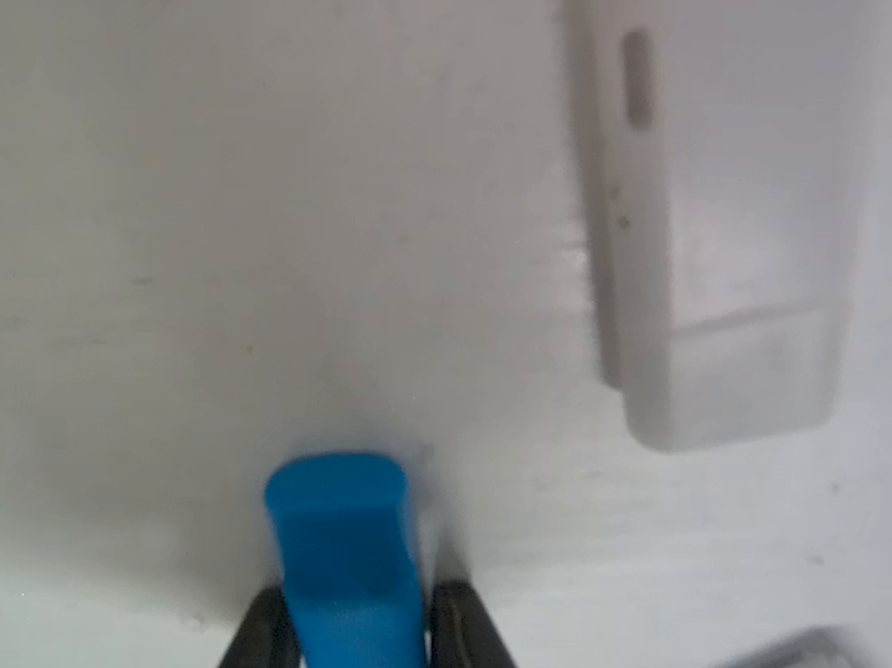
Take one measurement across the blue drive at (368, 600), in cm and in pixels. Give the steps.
Actual size ≈ 1.7 cm
Endpoints: (288, 613), (421, 593)
Apparent size = √((421 − 288)² + (613 − 593)²) = 134 px
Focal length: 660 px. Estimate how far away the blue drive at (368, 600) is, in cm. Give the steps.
Depth = focal length × actual size ÷ apparent size = 660 × 1.7 ÷ 134 = 8.4 cm
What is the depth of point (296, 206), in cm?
6.3
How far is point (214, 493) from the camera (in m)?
0.084
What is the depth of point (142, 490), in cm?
8.3
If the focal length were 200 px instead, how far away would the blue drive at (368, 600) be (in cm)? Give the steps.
Depth = focal length × actual size ÷ apparent size = 200 × 1.7 ÷ 134 = 2.5 cm
